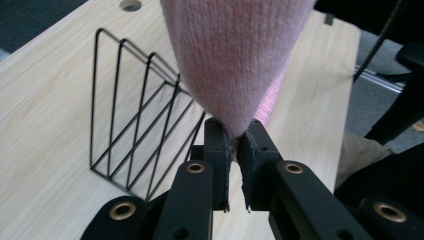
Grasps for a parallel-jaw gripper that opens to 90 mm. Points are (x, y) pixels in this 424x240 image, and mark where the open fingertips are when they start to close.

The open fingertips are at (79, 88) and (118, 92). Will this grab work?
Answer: Yes

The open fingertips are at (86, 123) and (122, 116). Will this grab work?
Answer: No

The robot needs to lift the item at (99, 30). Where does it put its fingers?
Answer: [[87, 94], [109, 94]]

